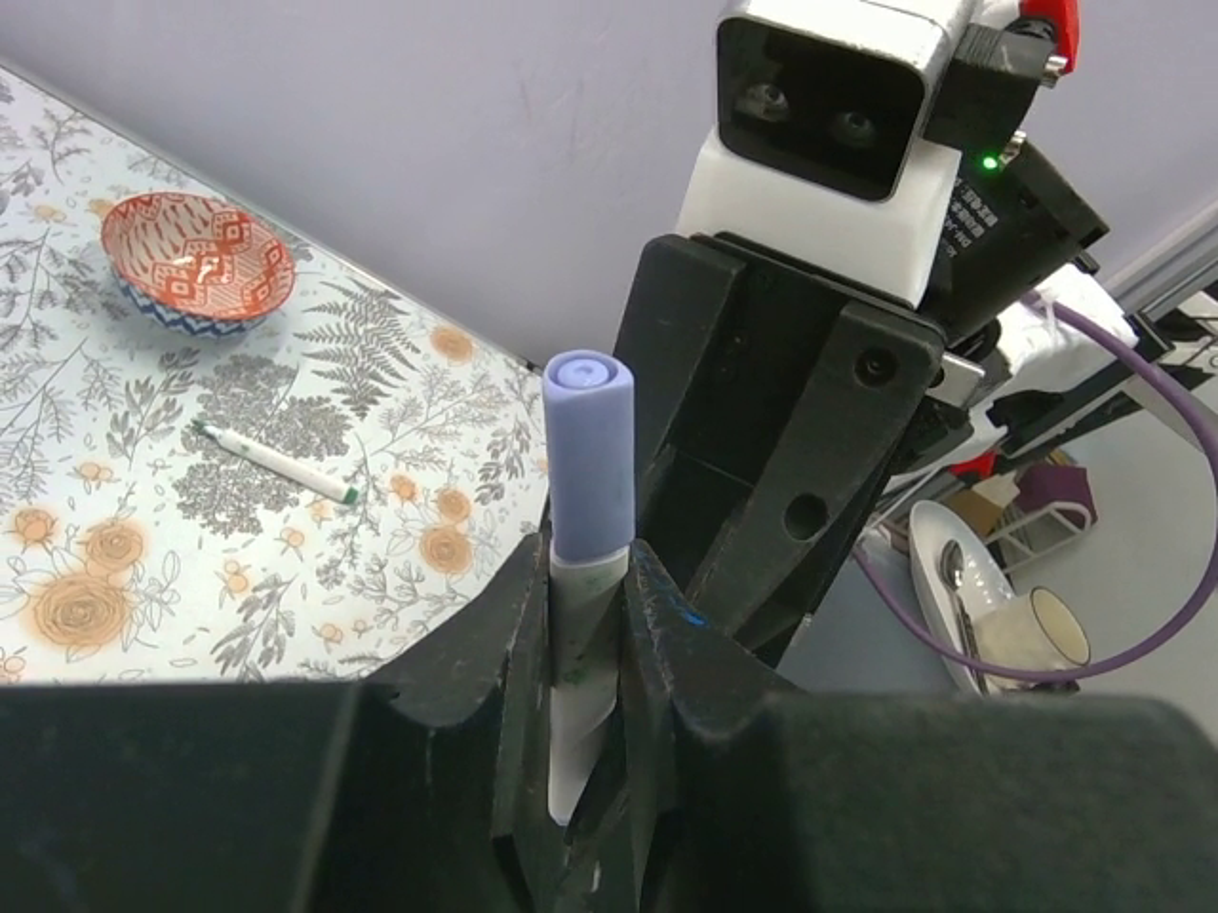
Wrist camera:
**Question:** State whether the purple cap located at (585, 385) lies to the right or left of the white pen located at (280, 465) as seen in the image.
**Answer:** right

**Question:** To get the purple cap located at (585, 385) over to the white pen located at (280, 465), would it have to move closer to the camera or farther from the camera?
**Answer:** farther

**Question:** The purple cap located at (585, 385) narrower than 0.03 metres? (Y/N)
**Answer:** Y

